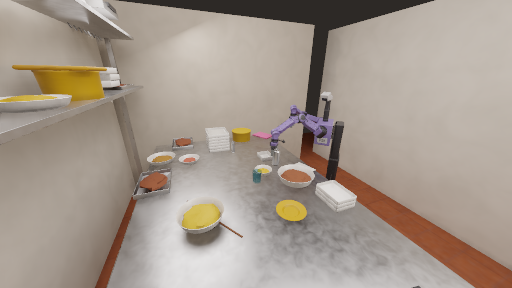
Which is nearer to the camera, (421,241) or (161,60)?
(421,241)

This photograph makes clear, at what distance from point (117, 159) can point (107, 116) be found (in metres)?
0.565

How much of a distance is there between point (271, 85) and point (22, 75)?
2784 millimetres

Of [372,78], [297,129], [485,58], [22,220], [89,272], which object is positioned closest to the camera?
[22,220]

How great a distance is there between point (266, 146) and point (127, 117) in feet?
6.216

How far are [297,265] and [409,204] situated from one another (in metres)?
2.588

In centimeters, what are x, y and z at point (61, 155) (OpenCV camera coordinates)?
(-148.3, 8.8, 137.9)

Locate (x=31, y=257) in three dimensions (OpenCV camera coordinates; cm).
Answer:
(-128.9, 65.2, 103.9)

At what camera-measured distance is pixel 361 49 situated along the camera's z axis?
293.4cm

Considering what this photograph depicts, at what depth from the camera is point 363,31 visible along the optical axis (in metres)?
2.867

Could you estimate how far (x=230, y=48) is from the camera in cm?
277.8

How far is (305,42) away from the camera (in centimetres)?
317.1

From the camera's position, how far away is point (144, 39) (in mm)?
2376

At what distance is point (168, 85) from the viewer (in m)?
2.653

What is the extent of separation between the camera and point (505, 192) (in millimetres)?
1737

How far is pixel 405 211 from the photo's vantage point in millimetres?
2507

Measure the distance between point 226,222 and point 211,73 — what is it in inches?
93.15

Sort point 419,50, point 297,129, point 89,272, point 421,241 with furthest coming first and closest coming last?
point 297,129 > point 419,50 > point 421,241 > point 89,272

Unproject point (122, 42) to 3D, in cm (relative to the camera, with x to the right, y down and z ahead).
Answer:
(-170.4, -129.5, 230.9)

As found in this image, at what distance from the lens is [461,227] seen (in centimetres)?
206.1

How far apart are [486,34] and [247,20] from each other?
2.667 metres

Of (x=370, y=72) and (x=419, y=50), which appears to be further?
(x=370, y=72)

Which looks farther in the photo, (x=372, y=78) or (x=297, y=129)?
(x=297, y=129)
